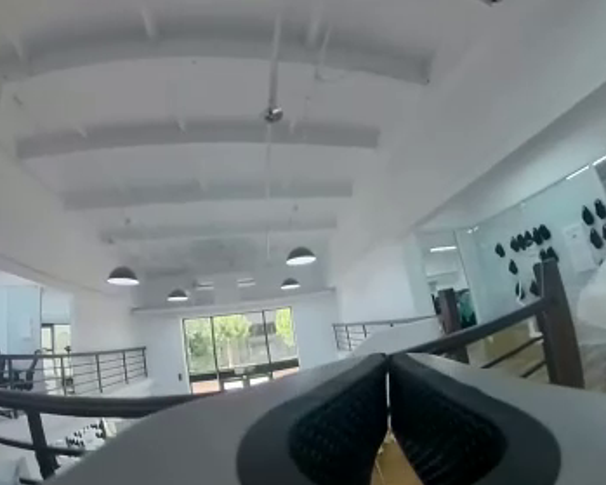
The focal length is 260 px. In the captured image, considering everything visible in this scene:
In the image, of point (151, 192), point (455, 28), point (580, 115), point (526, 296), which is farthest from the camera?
point (151, 192)

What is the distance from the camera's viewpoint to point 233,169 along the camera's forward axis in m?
4.315

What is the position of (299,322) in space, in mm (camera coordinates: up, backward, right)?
(-2044, -6747, -136)

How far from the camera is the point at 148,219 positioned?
5251 millimetres

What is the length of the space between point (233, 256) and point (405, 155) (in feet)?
16.035

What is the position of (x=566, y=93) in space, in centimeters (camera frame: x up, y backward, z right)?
(98.6, -96.6, 162.0)

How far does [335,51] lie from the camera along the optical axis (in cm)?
224.4

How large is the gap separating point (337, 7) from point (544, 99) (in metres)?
1.870

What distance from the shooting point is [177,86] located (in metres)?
2.643

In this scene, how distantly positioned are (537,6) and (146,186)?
5570mm

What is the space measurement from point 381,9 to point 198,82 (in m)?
2.013

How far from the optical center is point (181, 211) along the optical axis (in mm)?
5147

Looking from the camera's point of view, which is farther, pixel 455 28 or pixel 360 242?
pixel 360 242

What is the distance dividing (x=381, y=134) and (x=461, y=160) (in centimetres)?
188.7

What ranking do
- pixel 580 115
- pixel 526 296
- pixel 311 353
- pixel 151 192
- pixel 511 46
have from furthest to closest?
1. pixel 311 353
2. pixel 151 192
3. pixel 526 296
4. pixel 511 46
5. pixel 580 115

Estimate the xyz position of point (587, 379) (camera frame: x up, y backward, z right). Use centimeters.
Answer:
(-140.6, -137.3, 253.0)

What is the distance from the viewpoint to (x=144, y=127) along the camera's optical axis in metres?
3.216

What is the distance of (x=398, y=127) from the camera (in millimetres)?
3215

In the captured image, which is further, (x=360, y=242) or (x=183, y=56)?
(x=360, y=242)

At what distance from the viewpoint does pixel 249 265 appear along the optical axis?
22.588ft

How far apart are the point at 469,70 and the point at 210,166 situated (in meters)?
3.779

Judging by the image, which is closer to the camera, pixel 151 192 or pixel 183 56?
pixel 183 56

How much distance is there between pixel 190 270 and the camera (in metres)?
6.841
